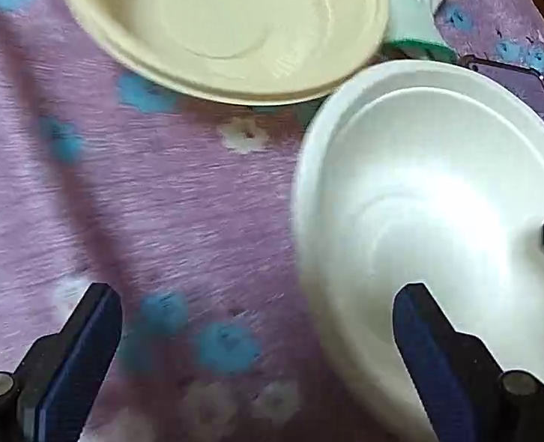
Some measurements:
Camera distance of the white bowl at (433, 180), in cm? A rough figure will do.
20cm.

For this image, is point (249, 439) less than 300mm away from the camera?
Yes.

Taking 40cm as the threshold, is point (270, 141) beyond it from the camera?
No.

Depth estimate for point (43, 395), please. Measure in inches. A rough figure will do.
3in.

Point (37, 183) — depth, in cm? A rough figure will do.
16cm.

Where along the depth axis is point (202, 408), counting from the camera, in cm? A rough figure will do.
16cm.

